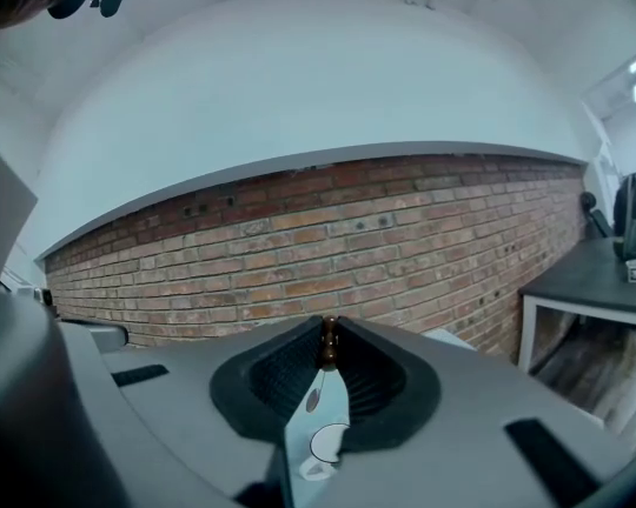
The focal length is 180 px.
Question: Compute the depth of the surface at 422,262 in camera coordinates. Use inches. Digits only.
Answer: 22.9

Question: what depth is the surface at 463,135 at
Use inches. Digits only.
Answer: 17.0

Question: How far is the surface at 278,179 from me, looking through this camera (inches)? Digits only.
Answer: 23.3

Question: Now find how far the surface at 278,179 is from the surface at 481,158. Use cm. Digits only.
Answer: 92.2

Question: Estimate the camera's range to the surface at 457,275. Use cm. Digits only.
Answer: 57.8

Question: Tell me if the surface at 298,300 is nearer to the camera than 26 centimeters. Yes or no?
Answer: No

